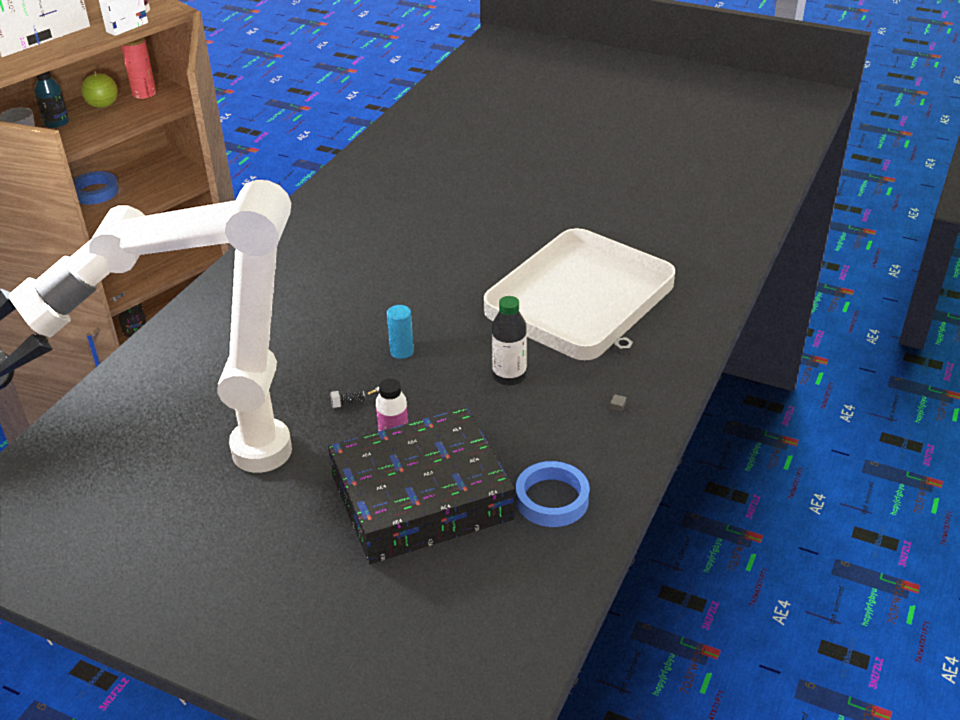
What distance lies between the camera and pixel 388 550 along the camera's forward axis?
144.4 centimetres

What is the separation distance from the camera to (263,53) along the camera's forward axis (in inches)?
183.77

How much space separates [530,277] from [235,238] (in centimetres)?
70.0

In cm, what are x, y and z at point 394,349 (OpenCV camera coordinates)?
(-13.3, -1.6, 175.5)

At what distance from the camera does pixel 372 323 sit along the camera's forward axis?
1.84 m

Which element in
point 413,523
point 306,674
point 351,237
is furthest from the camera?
point 351,237

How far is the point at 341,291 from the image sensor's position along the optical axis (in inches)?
75.02

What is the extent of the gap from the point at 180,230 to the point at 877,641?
5.658ft

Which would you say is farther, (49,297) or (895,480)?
(895,480)

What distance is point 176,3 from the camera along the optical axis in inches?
96.51

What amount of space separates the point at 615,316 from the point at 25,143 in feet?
3.64

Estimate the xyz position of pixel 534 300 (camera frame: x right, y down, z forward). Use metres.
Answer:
(0.090, -0.098, 1.872)

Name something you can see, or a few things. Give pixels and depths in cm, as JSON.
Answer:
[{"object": "bolt", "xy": [345, 399], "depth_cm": 166.9}, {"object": "tray", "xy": [583, 292], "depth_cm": 188.6}]

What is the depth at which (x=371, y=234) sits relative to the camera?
6.687 ft

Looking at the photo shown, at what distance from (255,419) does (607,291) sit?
2.153ft

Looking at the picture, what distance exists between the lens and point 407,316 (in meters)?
1.72

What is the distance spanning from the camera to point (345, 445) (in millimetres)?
1531

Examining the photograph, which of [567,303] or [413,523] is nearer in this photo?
[413,523]
